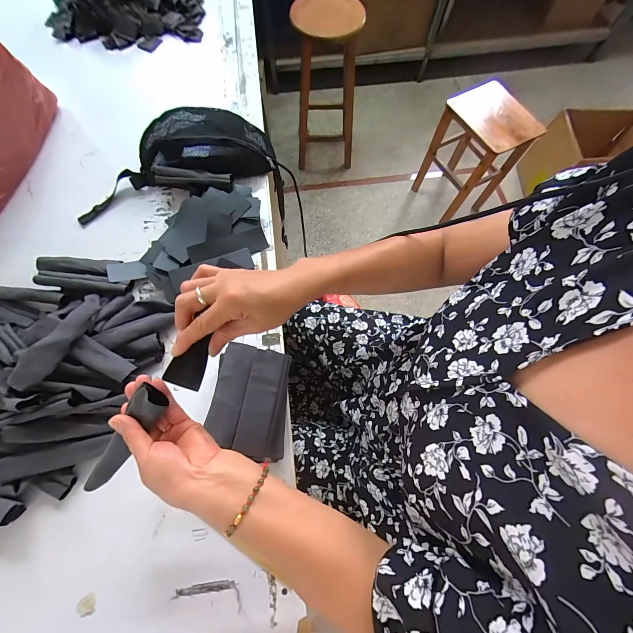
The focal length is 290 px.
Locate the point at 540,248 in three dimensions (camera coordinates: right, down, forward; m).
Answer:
(0.191, -0.058, 0.247)

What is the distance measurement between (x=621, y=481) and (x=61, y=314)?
0.695 meters

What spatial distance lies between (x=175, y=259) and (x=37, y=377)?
0.268 meters

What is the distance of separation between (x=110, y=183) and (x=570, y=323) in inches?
31.89

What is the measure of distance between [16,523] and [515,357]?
2.258 feet

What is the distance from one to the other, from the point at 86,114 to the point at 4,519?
982 mm

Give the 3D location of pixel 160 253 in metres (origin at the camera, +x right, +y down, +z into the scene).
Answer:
(-0.295, -0.120, 0.549)

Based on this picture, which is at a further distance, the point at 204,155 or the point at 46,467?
the point at 204,155

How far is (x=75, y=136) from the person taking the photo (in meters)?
0.673

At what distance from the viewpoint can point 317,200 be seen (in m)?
1.598

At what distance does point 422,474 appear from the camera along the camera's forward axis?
0.252 m

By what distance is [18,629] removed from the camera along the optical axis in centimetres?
39.0

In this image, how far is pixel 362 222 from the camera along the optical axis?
60.57 inches

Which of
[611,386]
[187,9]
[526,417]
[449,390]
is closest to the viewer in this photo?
[611,386]

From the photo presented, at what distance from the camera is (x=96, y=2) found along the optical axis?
725mm

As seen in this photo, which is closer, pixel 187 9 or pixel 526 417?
pixel 526 417

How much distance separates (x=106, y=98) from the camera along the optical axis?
2.648 ft

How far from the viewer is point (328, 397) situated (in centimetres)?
74.9

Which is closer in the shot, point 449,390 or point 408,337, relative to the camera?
point 449,390

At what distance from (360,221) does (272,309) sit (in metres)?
1.374

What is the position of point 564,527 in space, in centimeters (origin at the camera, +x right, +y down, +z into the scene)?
(13.9, 11.9, 16.3)

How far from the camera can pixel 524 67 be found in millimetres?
1889

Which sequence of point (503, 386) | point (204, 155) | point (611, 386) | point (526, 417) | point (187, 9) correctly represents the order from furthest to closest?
1. point (187, 9)
2. point (204, 155)
3. point (503, 386)
4. point (526, 417)
5. point (611, 386)
